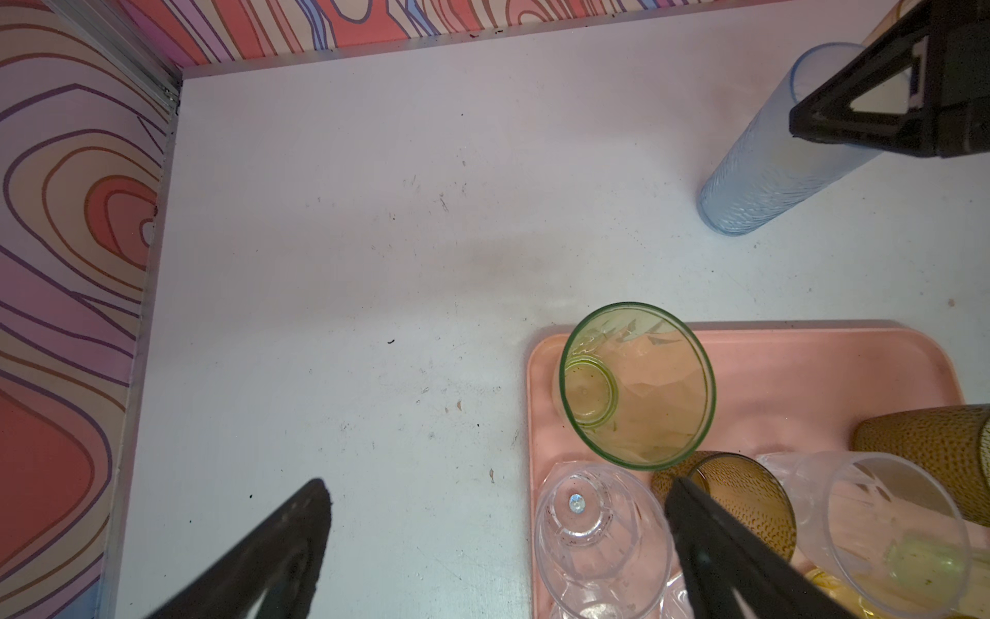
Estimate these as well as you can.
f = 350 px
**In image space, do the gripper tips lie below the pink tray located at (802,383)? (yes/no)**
yes

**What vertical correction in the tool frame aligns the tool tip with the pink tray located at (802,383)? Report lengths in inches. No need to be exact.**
down by 5 in

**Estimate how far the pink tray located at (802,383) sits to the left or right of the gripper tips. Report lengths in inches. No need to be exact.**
right by 11 in

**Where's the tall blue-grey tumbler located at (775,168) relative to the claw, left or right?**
right

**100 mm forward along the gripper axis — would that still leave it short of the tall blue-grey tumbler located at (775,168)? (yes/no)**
yes

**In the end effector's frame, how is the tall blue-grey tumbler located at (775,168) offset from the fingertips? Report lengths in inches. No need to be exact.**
right by 9 in, up by 2 in, forward by 9 in

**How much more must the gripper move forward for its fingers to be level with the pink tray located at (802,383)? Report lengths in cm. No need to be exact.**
19 cm

